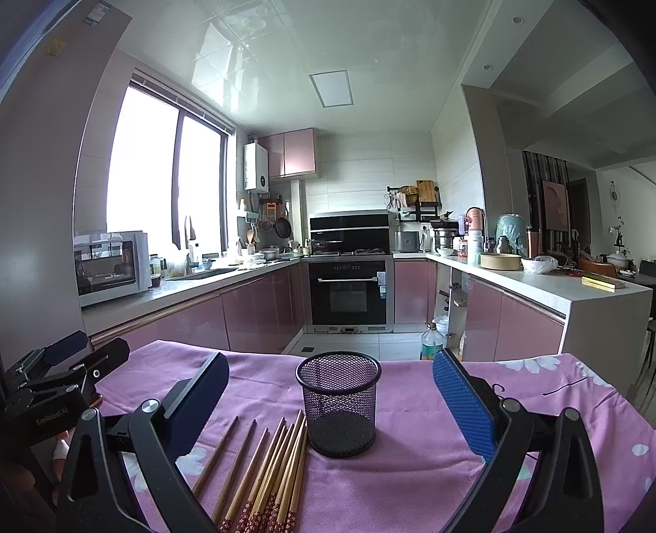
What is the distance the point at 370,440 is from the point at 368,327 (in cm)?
221.8

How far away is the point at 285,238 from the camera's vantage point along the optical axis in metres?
2.833

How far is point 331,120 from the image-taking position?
227.6 centimetres

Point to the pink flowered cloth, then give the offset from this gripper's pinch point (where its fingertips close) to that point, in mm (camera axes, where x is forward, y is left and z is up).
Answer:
(409, 471), offset (60, -79, -151)

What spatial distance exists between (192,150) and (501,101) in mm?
2917

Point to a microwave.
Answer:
(111, 266)

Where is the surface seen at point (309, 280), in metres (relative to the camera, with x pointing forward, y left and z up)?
(2.428, 0.193, 0.031)

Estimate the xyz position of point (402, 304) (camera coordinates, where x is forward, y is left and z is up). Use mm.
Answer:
(2330, -700, -200)

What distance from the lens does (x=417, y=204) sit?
102.78 inches

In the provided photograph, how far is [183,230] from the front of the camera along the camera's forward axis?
1650mm

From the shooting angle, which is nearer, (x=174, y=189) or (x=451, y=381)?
(x=451, y=381)

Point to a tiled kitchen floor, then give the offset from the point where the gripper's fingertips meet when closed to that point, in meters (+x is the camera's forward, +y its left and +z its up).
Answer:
(348, 342), offset (2.110, -0.170, -0.499)

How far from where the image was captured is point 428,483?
169mm

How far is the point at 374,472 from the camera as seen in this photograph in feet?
0.642

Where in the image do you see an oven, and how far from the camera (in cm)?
(348,293), 239.7 cm

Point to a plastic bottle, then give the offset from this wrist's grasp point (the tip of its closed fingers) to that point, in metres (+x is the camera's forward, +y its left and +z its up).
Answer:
[430,340], offset (1.513, -0.708, -0.365)

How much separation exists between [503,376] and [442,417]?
6.06 inches

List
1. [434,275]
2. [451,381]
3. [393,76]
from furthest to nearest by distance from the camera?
[434,275], [393,76], [451,381]

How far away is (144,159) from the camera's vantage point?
1.188 m

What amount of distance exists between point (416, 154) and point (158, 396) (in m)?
3.083

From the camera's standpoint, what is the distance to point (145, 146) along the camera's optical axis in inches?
45.71

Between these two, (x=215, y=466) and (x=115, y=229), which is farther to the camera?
(x=115, y=229)
